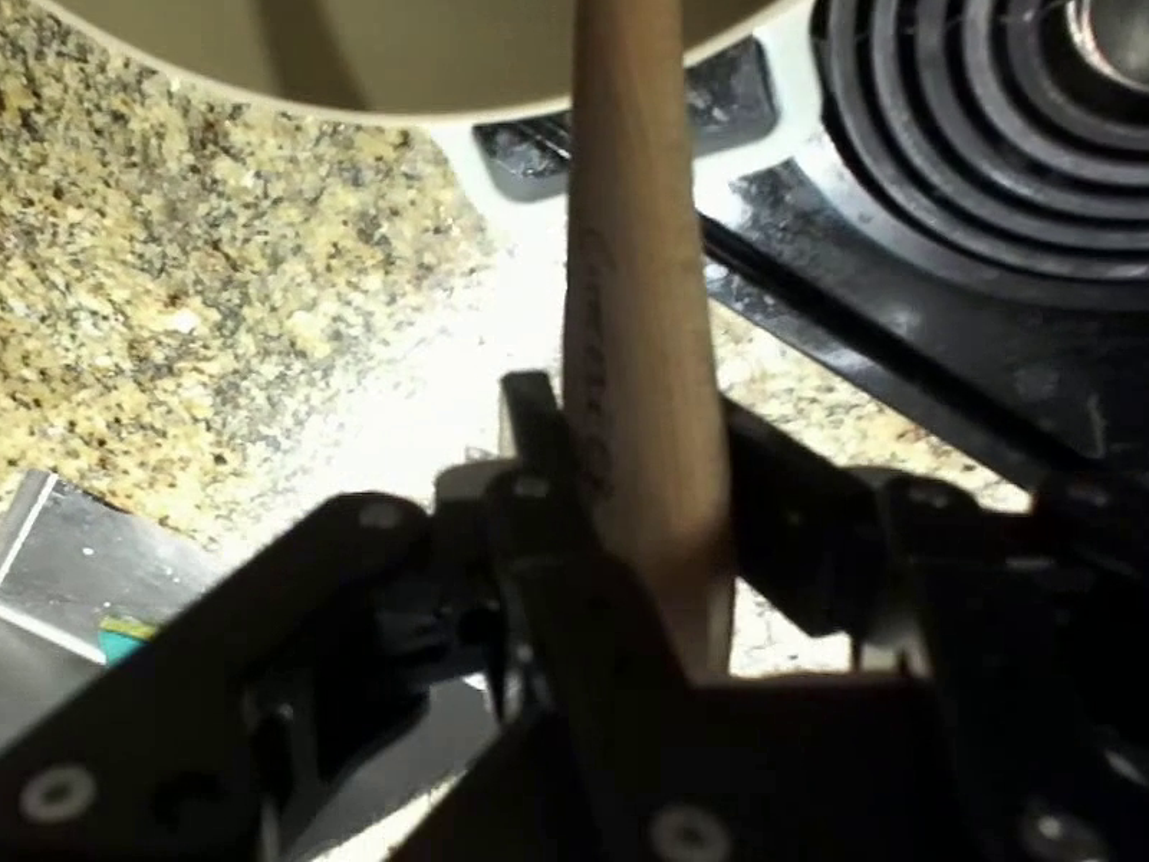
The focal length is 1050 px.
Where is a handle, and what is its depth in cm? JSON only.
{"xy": [638, 321], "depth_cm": 14.3}
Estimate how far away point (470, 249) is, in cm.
46.7
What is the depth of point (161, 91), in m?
0.444
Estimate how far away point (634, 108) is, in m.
0.149
